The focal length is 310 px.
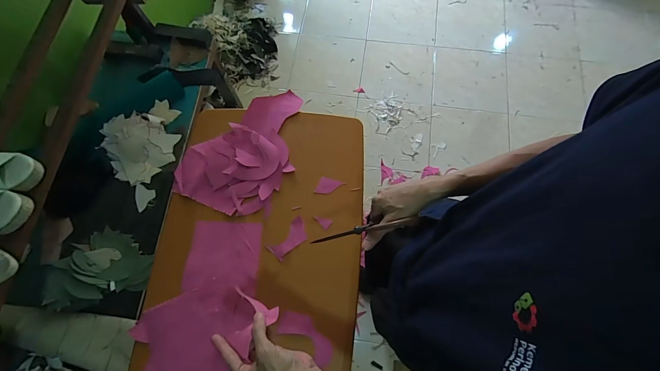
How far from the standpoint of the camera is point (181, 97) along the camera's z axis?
39.41 inches

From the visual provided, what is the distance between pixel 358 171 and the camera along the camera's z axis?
2.541 ft

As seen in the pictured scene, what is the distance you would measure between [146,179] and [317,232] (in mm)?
533

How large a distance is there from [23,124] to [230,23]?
1202 mm

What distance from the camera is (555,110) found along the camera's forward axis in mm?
1584

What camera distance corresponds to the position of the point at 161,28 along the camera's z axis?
3.429ft

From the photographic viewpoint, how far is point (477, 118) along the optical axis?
5.236 feet

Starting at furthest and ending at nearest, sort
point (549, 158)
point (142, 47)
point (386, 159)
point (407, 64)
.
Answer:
1. point (407, 64)
2. point (386, 159)
3. point (142, 47)
4. point (549, 158)

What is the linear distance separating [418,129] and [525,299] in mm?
1421

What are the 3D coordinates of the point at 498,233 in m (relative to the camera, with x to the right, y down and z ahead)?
(0.170, 0.049, 0.309)

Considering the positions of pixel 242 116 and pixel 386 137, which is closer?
pixel 242 116

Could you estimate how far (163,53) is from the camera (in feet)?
3.392

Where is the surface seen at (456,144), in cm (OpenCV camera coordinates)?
(64.3, -21.0, 155.8)

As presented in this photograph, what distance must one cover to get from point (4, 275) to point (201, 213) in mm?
352

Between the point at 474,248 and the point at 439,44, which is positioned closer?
the point at 474,248

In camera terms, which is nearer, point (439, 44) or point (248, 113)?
point (248, 113)

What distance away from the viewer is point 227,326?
65.9 centimetres

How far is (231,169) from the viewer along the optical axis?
2.535 feet

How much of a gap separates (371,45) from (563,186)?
1.651 metres

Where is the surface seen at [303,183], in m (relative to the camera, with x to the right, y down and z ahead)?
(-0.067, -0.005, 0.767)

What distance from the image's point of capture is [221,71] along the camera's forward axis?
1225 mm

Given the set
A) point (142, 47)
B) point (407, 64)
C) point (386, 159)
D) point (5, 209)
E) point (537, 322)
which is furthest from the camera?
point (407, 64)

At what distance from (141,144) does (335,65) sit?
1.110 meters
